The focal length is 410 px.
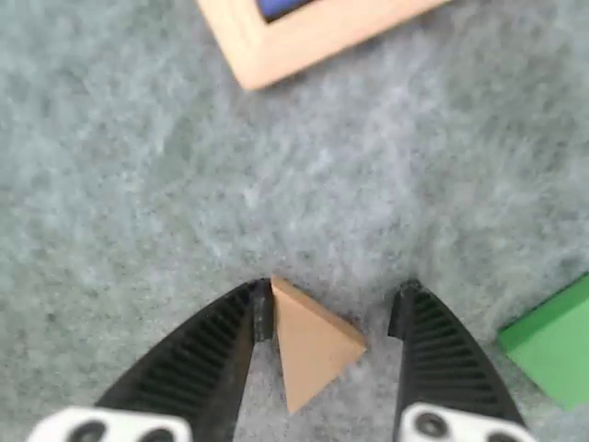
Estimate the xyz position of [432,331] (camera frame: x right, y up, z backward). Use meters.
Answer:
(0.031, -0.026, -0.099)

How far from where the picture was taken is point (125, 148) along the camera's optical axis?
0.102 m

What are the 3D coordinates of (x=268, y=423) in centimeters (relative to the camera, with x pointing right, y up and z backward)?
(-1.2, -7.1, -14.6)

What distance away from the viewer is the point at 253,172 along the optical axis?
0.105 meters

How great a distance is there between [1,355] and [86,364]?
0.088 ft

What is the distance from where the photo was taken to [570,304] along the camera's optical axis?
0.118 metres

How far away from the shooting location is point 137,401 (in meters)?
0.078

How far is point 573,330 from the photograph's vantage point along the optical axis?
120 millimetres

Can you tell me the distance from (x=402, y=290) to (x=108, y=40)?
9.5cm

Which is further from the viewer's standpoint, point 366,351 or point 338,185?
point 366,351

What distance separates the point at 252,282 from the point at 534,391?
10.2cm

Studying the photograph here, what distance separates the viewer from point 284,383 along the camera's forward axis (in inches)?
5.07

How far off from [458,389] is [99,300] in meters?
0.099

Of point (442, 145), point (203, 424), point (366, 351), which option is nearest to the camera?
point (203, 424)

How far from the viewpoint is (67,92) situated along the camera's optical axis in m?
0.096

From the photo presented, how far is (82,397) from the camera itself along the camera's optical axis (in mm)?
138

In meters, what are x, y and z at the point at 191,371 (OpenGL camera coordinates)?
(-0.024, -0.032, -0.088)

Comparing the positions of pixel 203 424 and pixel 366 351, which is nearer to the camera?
pixel 203 424

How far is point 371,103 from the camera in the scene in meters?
0.098

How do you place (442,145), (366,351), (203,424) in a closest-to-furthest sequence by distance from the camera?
1. (203,424)
2. (442,145)
3. (366,351)

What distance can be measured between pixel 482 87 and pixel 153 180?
0.271 feet

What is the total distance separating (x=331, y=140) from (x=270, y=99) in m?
0.018

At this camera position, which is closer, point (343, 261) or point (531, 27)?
point (531, 27)
